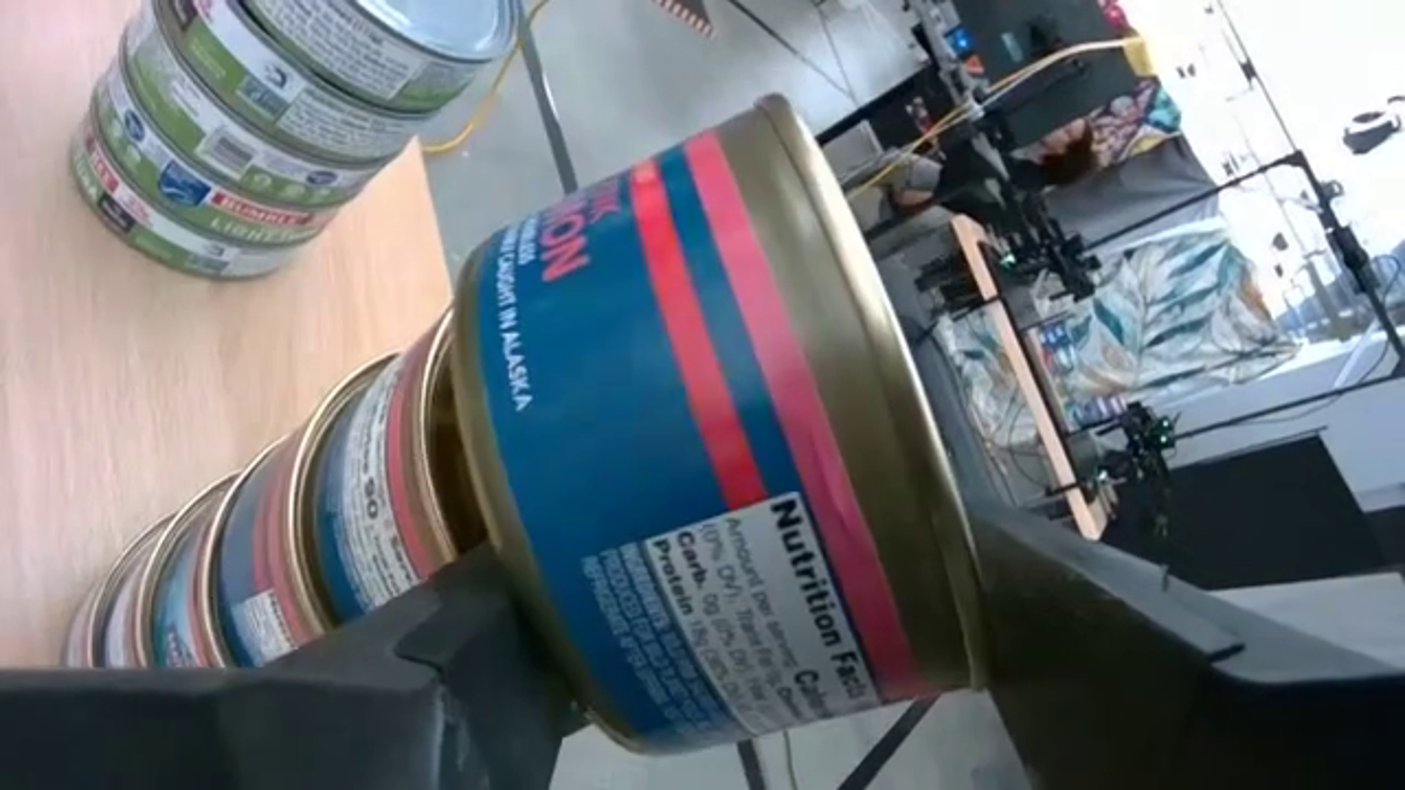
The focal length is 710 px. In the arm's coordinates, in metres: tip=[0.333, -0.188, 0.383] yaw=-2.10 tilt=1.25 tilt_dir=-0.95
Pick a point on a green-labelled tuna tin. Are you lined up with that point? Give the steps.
Green-labelled tuna tin: pixel (299, 178)
Going straight down, the gripper lands at: (174, 756)
Error right in the image ~ -0.065 m, after correcting for the viewing angle (in raw pixels, the point is right of the landing spot)
Error up in the image ~ 0.158 m
Image right, in the arm's axes = (cos(yaw), sin(yaw)) = (cos(-2.10), sin(-2.10)) = (-0.505, -0.863)
Image up, in the arm's axes = (-sin(yaw), cos(yaw)) = (0.863, -0.505)
Move = error right * image right + error up * image up = -0.065 * (-0.505, -0.863) + 0.158 * (0.863, -0.505) = (0.169, -0.024) m
New position = tip + move = (0.333, -0.188) + (0.169, -0.024) = (0.502, -0.212) m
Distance to move = sqrt(0.169**2 + (-0.024)**2) = 0.171 m
Lined up (within 0.02 m)? 0.171 >= 0.02, so no
